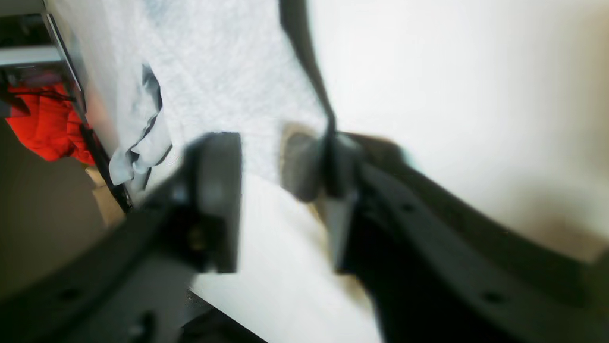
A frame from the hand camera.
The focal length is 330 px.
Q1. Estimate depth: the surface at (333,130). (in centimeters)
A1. 11.5 centimeters

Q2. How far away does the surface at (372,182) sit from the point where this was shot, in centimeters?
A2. 8.7 centimeters

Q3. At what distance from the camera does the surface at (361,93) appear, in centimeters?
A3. 11.0 centimeters

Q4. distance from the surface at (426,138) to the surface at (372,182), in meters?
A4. 0.023 meters

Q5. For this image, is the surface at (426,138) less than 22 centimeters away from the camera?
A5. Yes

